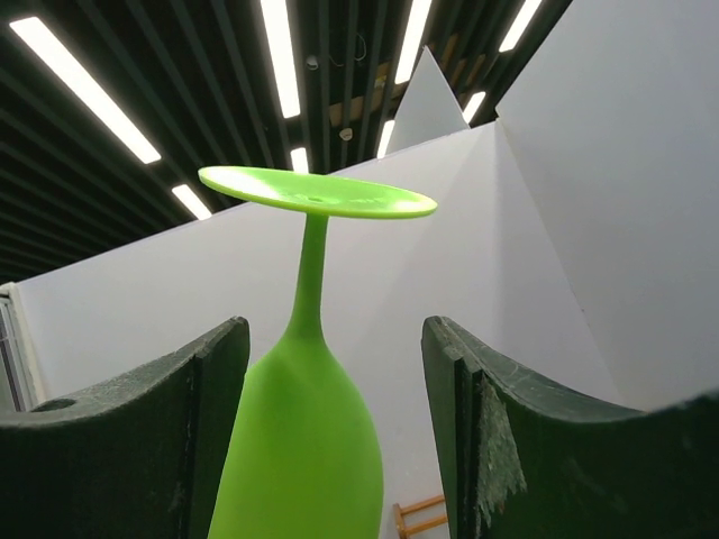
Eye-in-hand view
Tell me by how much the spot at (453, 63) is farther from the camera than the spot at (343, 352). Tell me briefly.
Something like 199.6 cm.

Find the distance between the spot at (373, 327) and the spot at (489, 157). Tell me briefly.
It's about 42.7 cm.

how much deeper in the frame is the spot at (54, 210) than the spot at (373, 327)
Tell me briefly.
Just about 194.5 cm.

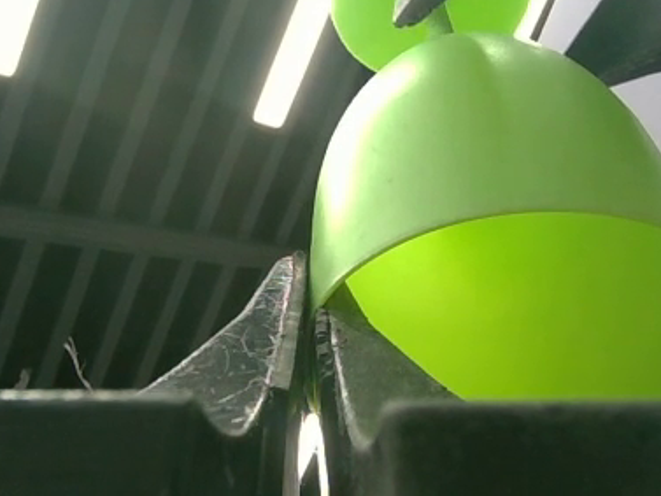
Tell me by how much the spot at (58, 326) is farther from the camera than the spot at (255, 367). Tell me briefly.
Something like 180.2 cm.

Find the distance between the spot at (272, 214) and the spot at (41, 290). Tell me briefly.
It's about 71.3 cm.

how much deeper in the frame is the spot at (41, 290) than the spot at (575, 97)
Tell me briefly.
Just about 171.8 cm.

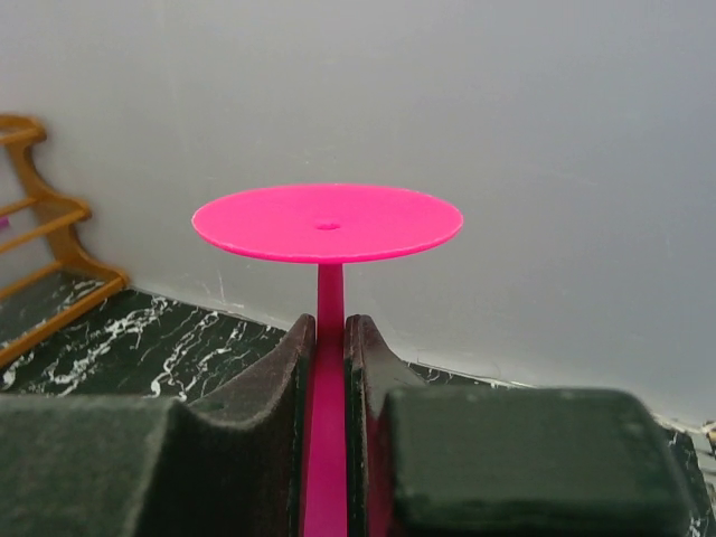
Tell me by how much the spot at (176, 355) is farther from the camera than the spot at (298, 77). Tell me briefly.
Something like 14.5 cm.

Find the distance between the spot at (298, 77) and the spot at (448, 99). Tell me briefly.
It's about 18.4 cm.

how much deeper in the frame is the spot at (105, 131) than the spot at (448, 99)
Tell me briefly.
Just about 18.9 cm.

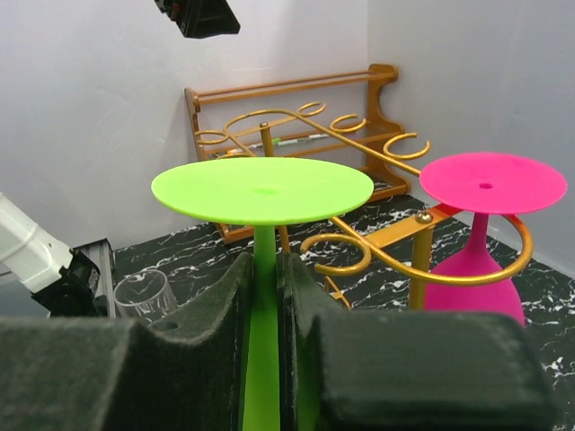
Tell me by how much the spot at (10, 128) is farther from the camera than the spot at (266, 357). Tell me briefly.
Something like 54.5 cm.

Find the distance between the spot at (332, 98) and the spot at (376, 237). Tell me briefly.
It's about 81.0 cm.

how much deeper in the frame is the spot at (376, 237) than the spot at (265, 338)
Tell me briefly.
Just about 6.2 cm.

